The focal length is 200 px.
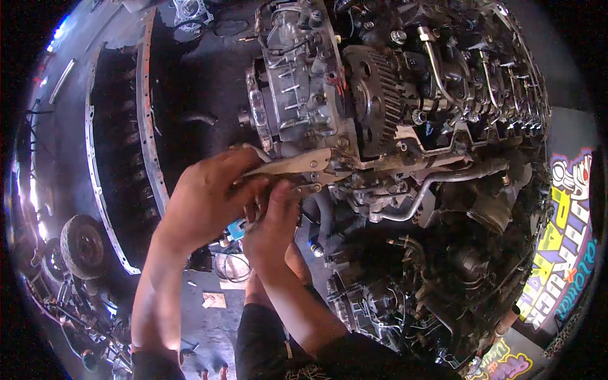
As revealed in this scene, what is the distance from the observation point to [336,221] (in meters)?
1.24

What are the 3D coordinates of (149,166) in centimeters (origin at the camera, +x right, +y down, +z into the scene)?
(-46.4, -8.3, 42.6)

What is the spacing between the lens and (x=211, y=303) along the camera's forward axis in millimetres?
1067

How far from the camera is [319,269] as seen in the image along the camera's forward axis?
1.24 meters

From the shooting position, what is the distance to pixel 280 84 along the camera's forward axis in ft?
1.56

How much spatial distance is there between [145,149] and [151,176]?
0.274 feet

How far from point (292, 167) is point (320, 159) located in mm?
35

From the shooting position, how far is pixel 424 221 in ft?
2.08

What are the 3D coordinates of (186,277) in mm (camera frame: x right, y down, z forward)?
(-831, 568, 1058)

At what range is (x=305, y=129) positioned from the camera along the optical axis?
0.52 m

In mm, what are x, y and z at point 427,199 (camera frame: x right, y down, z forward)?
(421, 16, 589)

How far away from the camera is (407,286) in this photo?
0.68 metres

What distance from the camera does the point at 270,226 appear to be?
230 millimetres

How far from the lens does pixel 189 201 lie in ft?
0.55
